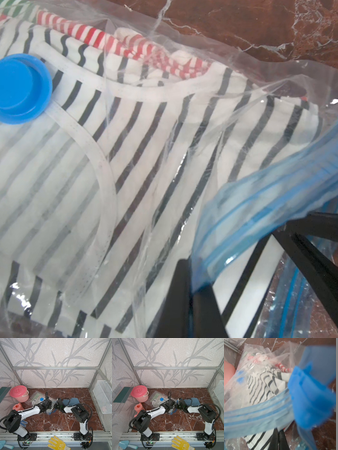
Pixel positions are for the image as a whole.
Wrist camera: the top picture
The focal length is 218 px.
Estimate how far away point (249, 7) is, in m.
0.252
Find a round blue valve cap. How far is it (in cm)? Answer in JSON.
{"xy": [16, 88], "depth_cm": 16.8}
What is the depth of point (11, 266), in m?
0.160
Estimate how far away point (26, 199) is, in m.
0.167
